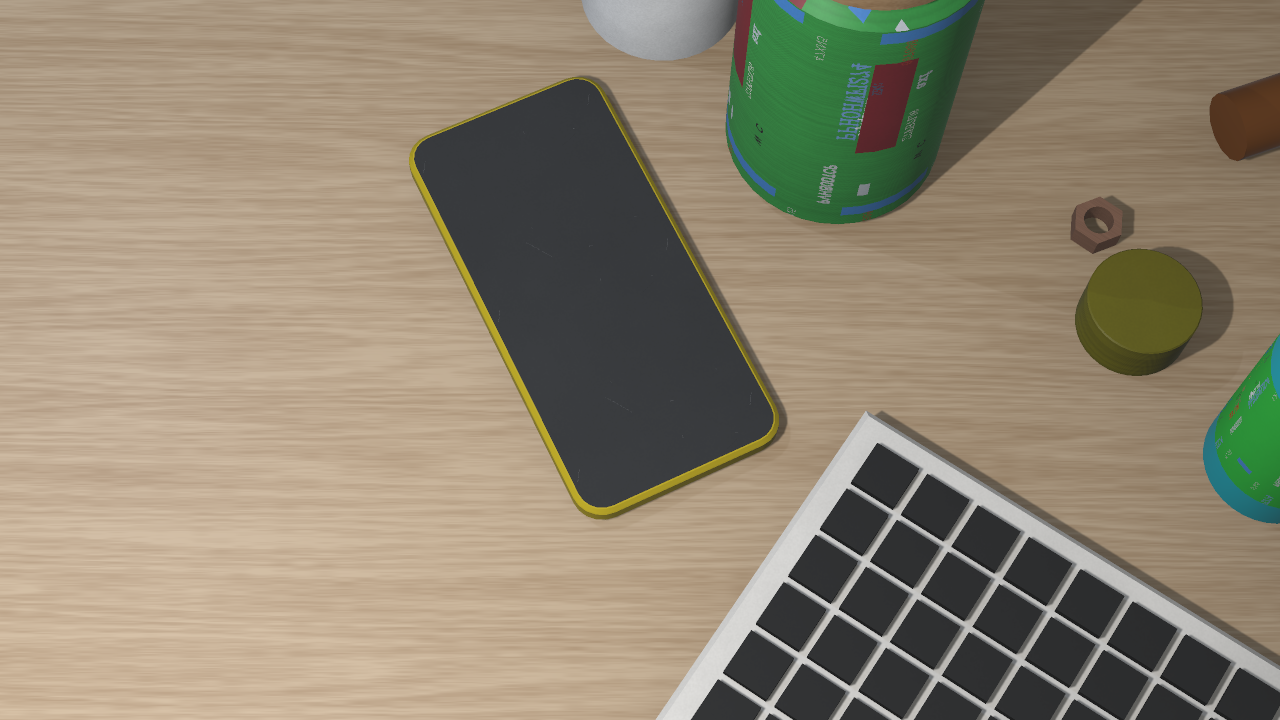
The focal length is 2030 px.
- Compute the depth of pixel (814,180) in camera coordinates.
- From where the picture was taken, pixel (814,180) is about 67.8 cm away.
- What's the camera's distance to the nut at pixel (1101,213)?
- The nut at pixel (1101,213) is at a depth of 70.9 cm.
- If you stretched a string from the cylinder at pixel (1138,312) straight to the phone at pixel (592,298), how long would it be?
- From the cylinder at pixel (1138,312) to the phone at pixel (592,298) it is 18.3 cm.
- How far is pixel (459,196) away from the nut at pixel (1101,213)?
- Measured in 3D, the distance from pixel (459,196) to the nut at pixel (1101,213) is 22.4 cm.
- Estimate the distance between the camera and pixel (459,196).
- The camera's distance to pixel (459,196) comes out to 70.4 cm.
